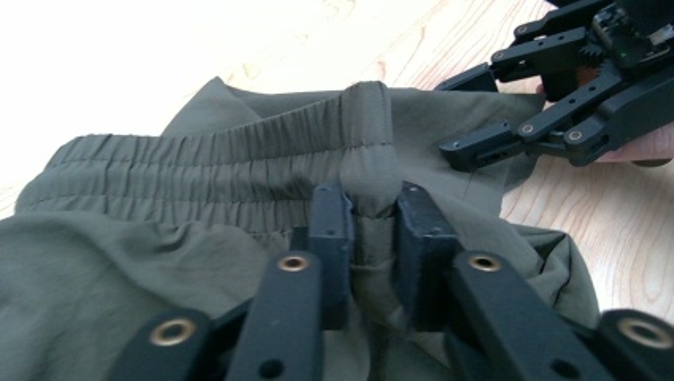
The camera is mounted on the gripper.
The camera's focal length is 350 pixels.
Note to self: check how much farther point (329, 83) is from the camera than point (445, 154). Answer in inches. About 1.6 inches
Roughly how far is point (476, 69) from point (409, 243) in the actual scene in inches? About 7.4 inches
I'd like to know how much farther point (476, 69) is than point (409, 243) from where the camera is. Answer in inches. About 5.7 inches
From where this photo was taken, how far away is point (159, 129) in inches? About 8.1 inches
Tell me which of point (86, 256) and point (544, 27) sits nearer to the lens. Point (86, 256)
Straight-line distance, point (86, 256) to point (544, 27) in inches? About 10.4 inches
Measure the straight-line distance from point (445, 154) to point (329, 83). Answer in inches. About 3.9 inches
